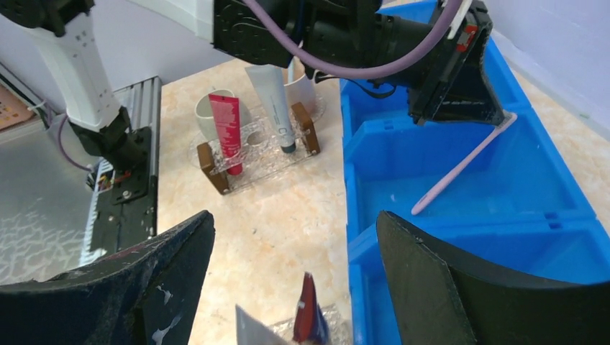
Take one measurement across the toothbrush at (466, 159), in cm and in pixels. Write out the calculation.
True size ≈ 17.9 cm
Edges: (412, 214), (513, 113)
Apparent size = sqrt((513 - 412)^2 + (214 - 113)^2) = 143 px
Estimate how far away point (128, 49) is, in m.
0.766
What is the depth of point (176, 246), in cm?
10.4
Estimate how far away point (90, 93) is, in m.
0.461
